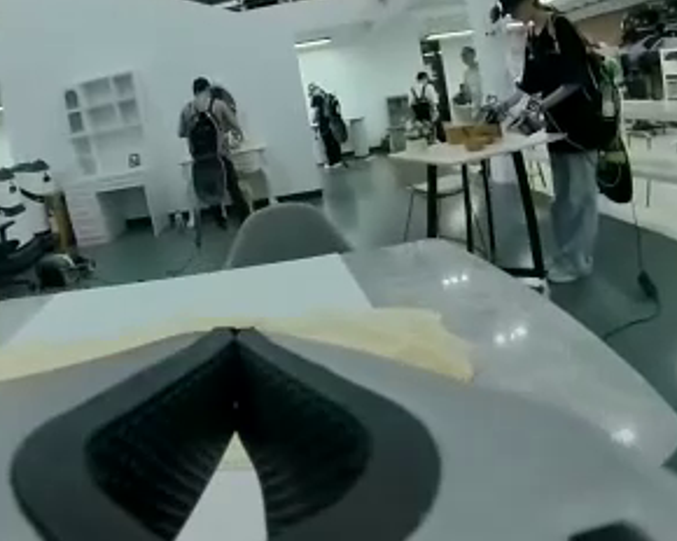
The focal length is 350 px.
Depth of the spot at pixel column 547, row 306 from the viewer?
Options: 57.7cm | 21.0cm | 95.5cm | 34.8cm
57.7cm
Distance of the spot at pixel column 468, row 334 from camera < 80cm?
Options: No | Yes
Yes
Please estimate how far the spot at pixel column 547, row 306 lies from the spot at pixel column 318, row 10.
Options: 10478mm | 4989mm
4989mm
